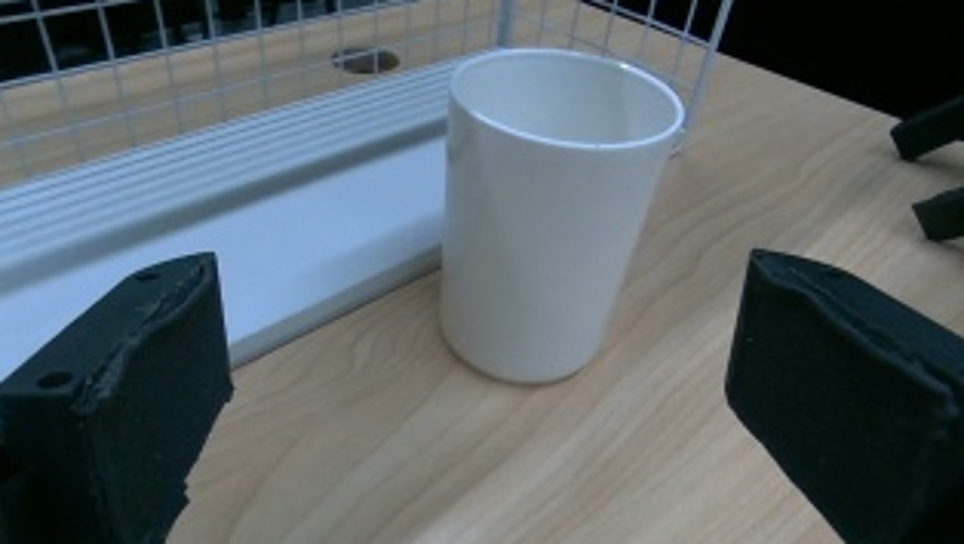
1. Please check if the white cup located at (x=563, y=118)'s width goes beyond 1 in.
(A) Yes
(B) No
(A) Yes
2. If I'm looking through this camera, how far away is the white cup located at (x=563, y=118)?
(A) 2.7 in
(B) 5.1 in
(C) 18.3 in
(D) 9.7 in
(D) 9.7 in
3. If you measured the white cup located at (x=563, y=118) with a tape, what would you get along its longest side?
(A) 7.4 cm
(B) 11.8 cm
(B) 11.8 cm
